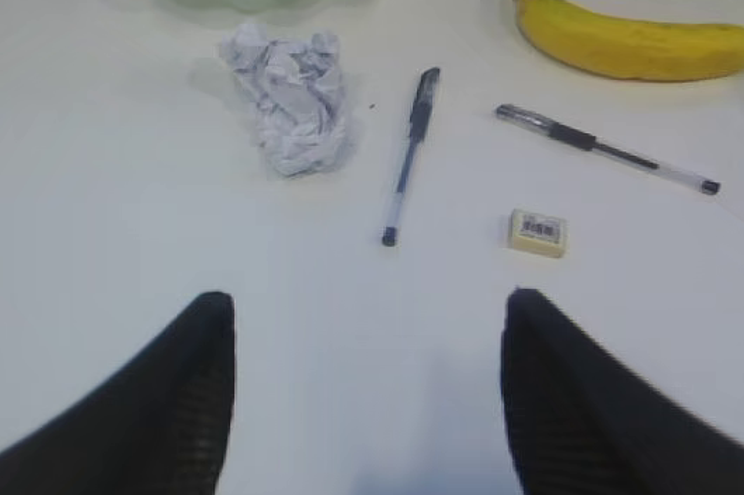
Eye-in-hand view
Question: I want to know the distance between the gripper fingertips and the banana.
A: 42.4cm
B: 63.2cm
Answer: A: 42.4cm

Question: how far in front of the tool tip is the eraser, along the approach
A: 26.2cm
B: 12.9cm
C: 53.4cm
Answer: A: 26.2cm

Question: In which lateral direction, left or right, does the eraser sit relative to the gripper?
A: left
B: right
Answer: B: right

